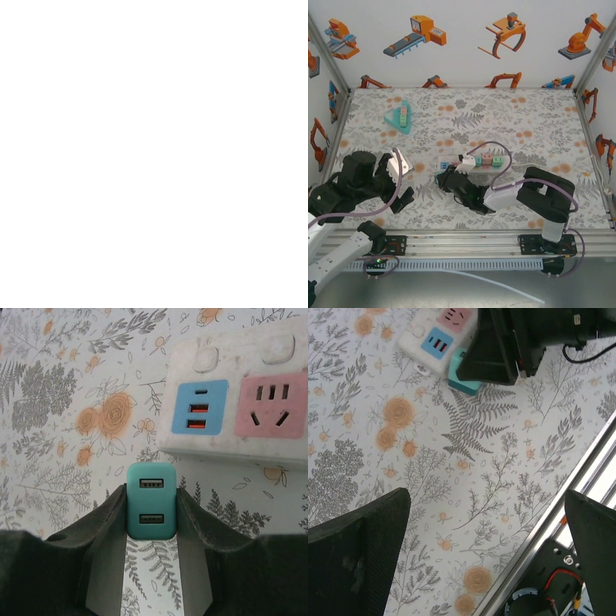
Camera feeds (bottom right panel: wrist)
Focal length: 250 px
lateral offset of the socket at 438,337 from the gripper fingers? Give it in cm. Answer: Roughly 6.5 cm left.
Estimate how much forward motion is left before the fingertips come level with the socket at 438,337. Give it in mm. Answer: 260 mm ahead.
